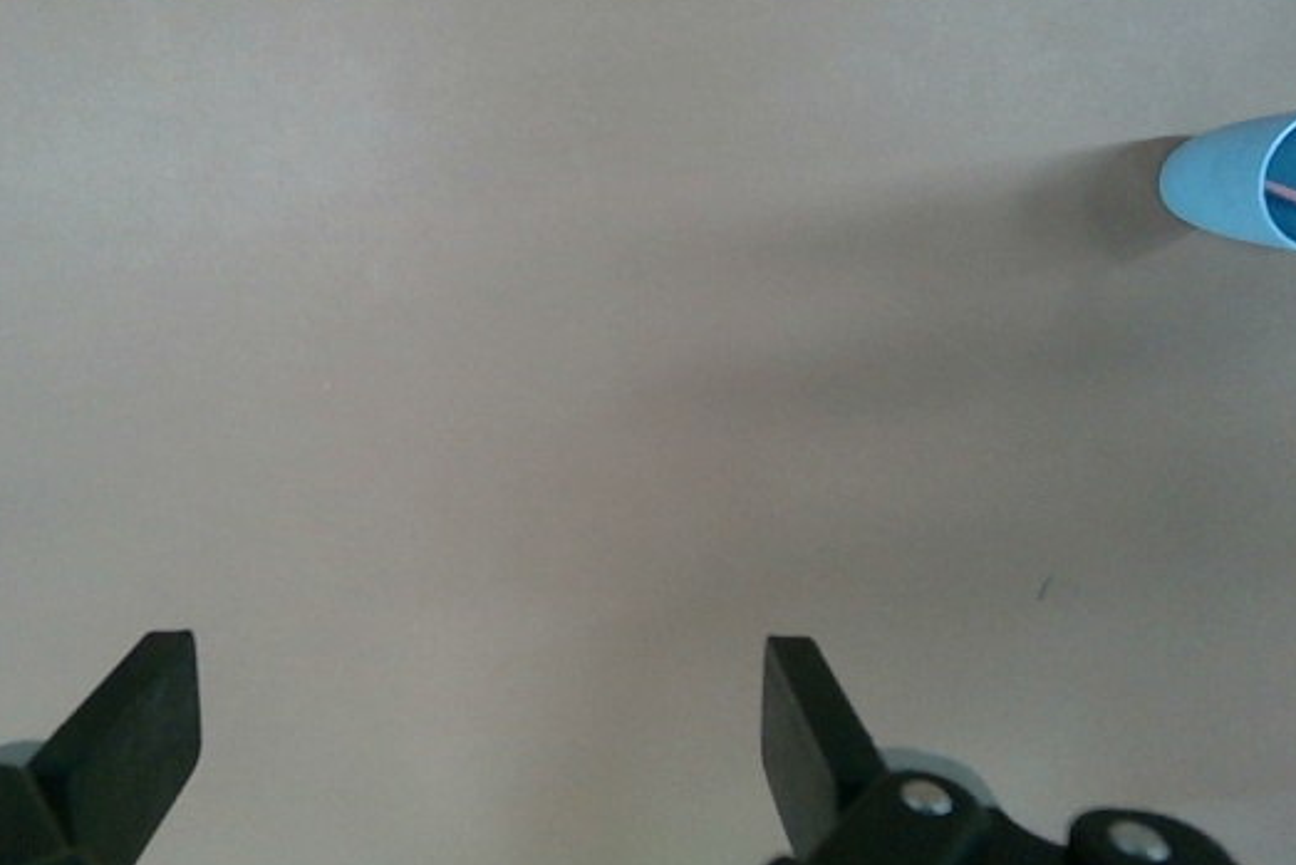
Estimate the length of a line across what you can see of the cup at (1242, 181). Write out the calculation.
True span ≈ 6.4 cm
Opposite edges: (1242, 122), (1242, 241)
Apparent span = 241 - 122 = 119 px
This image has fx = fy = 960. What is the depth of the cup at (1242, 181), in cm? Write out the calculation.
Distance from the camera = focal length × true span / apparent span = 960 × 6.4 / 119 = 51.6 cm
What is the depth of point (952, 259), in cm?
60.3
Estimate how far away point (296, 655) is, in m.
0.648
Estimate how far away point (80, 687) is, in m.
0.653
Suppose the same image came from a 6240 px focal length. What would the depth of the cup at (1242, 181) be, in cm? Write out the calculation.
Distance from the camera = focal length × true span / apparent span = 6240 × 6.4 / 119 = 335.6 cm
